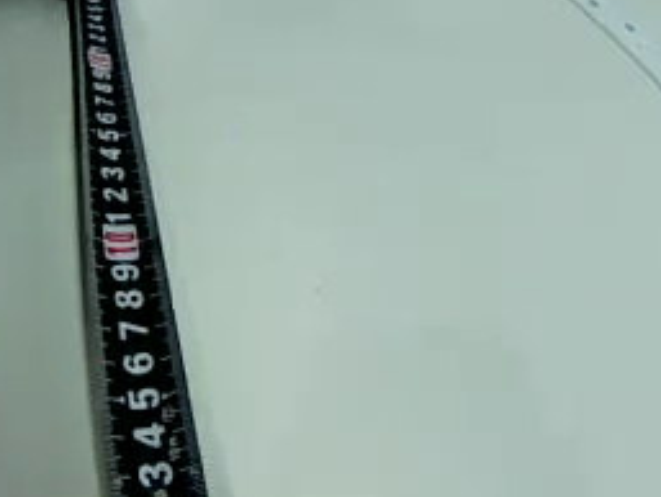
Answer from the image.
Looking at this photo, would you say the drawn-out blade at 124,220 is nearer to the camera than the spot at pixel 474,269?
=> yes
